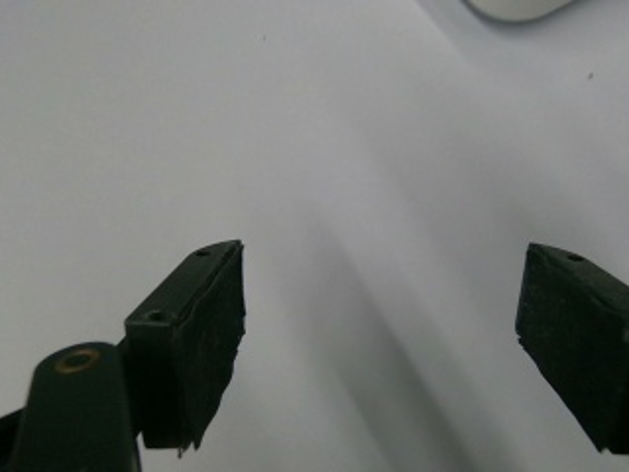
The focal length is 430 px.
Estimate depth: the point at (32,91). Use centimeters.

20.5 cm

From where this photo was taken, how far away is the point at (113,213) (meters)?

0.176 m

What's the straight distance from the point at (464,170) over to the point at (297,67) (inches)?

3.3 in

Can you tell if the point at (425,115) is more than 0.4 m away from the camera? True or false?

false

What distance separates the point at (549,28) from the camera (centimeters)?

16.9 cm

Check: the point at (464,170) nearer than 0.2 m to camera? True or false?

true

